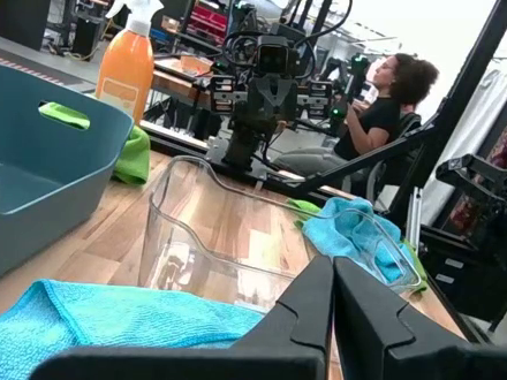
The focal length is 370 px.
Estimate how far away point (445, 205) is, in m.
3.18
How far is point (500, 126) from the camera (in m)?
3.13
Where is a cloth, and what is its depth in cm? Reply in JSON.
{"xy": [133, 162], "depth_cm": 55.2}
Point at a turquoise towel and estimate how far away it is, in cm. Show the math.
Position in the image: (342, 236)
Endpoints: (323, 208), (400, 276)
Apparent span = √((400 - 323)² + (276 - 208)²) = 103 px
Physical span ≈ 17.2 cm
Distance = focal length · physical span / apparent span = 370 · 17.2 / 103 = 61.8 cm
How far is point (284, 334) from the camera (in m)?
0.06
